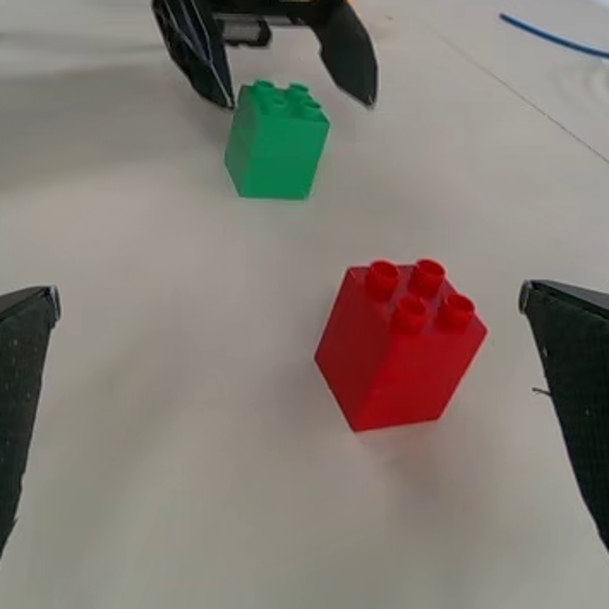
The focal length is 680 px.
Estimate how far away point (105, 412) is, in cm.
18.3
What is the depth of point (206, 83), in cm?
30.9
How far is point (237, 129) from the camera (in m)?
0.290
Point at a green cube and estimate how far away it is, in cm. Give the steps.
Position in the image: (278, 127)
Edge pixels: (230, 132), (321, 151)
Span in pixels = √((321 - 230)² + (151 - 132)²) = 93 px
Real span ≈ 4.0 cm
Depth = focal length · real span / span in pixels = 680 · 4.0 / 93 = 29.2 cm
